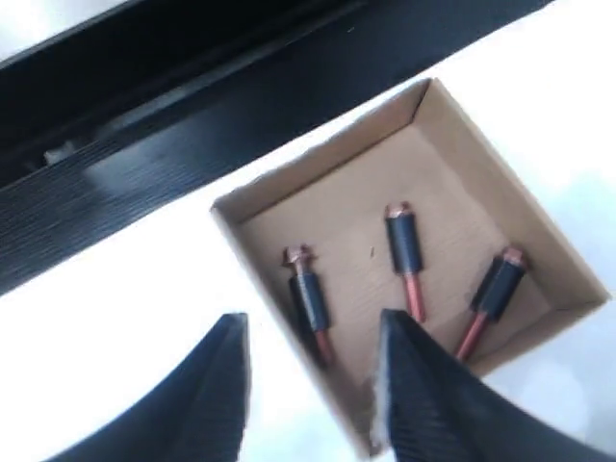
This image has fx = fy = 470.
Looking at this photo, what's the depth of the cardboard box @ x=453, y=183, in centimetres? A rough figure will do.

approximately 30cm

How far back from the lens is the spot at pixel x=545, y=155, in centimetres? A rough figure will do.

approximately 30cm

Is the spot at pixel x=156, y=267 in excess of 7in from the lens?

yes

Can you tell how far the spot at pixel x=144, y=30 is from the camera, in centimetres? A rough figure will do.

approximately 31cm

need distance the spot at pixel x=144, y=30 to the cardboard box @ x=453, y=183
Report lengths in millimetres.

approximately 218mm

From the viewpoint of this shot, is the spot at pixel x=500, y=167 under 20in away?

yes

